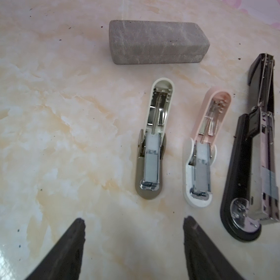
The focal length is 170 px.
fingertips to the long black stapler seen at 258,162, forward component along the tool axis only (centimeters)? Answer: 7.5cm
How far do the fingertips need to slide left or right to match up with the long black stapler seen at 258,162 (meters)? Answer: Right 0.129m
